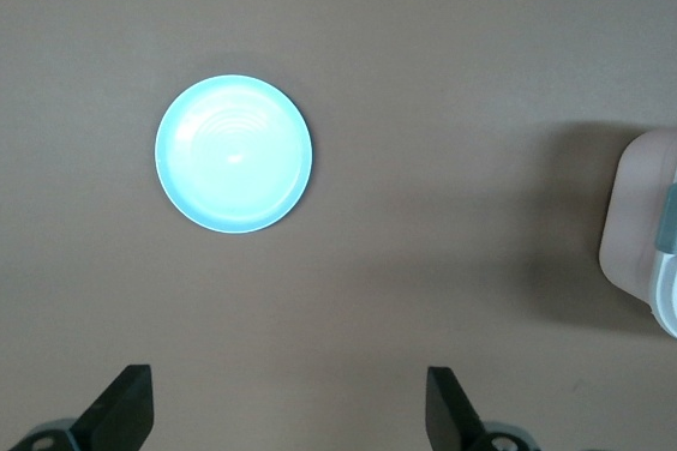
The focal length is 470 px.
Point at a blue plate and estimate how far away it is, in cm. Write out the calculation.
Pixel: (233, 146)
Edges: (233, 76), (233, 233)
Size in pixels = 233 - 76 = 157 px
Physical size ≈ 18.6 cm
Distance = focal length × physical size / size in pixels = 470 × 18.6 / 157 = 55.7 cm
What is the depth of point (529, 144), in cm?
56.1
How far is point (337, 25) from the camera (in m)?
0.544
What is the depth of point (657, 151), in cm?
47.9
